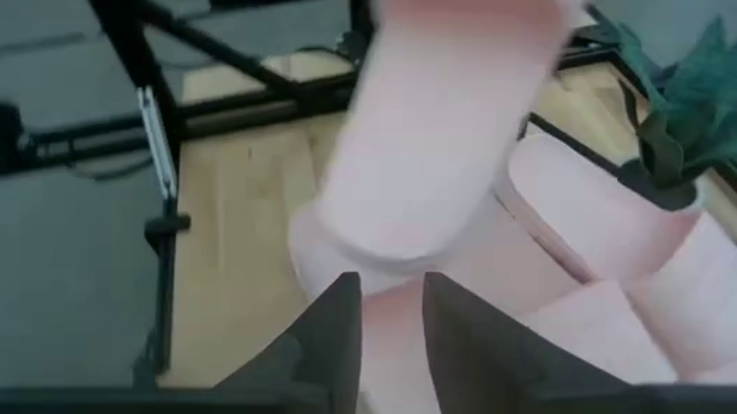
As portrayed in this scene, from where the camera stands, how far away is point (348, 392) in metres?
0.080

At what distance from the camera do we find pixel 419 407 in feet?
1.036

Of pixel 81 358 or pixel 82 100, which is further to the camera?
pixel 82 100

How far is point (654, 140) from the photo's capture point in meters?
0.449

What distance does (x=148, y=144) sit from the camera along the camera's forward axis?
2.260ft

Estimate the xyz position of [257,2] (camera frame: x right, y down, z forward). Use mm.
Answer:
(-235, -432, 955)

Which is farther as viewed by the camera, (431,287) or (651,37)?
(651,37)

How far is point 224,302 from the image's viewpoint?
0.541 m

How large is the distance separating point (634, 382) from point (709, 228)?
128mm

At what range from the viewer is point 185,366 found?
0.494 meters

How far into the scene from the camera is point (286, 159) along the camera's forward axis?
0.685m

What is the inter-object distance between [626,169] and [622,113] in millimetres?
226

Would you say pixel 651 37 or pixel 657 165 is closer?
pixel 657 165

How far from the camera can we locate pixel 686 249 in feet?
1.015

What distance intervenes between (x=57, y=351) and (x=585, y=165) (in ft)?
5.356

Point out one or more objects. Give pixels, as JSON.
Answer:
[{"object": "slides", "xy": [443, 135]}]

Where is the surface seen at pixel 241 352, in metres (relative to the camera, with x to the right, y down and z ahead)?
(-0.141, 0.162, 0.501)

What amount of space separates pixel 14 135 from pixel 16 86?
86.58 inches
